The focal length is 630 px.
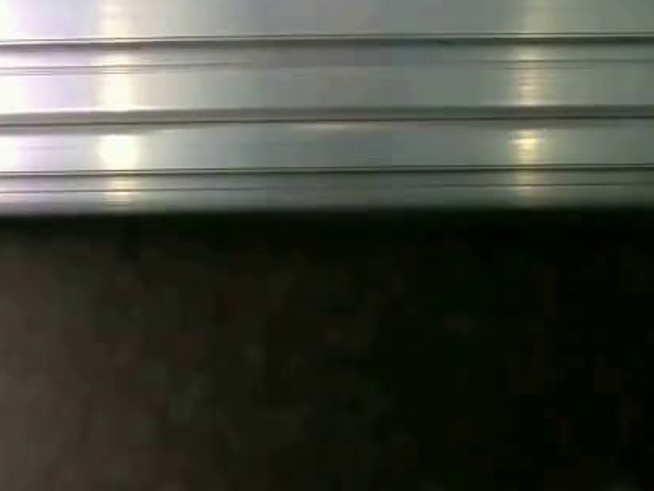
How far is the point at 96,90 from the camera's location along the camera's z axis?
182 millimetres

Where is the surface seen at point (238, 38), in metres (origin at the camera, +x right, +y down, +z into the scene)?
(-0.026, -0.062, 0.183)

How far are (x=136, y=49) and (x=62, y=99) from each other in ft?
0.09

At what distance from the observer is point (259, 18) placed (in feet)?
0.60

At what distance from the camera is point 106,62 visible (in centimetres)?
18.2

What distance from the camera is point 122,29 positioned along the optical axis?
0.596ft

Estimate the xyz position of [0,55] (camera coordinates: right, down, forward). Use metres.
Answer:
(-0.098, -0.057, 0.180)

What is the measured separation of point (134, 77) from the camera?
0.18 m

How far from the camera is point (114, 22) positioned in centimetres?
18.1

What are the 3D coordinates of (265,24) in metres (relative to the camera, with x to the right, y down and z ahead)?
(-0.018, -0.066, 0.183)

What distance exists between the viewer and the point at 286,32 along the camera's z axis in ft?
0.60

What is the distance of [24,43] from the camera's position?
180 mm

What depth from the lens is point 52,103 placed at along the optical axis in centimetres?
18.2
